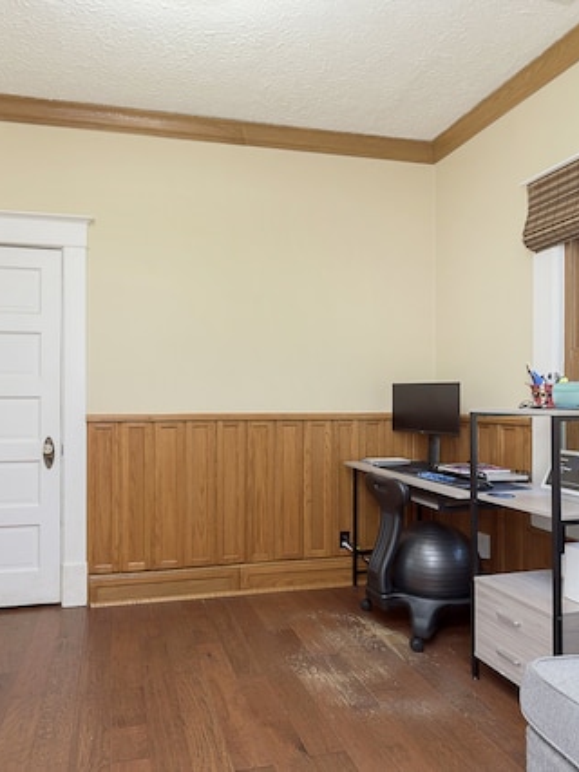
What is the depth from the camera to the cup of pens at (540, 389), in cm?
227.9
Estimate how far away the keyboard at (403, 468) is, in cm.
315.8
